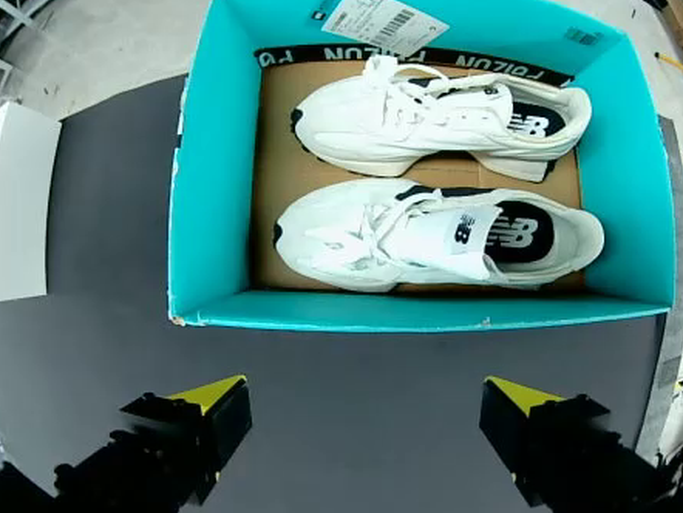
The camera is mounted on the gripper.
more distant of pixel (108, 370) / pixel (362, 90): pixel (108, 370)
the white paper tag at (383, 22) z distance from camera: 259 mm
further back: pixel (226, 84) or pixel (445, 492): pixel (445, 492)
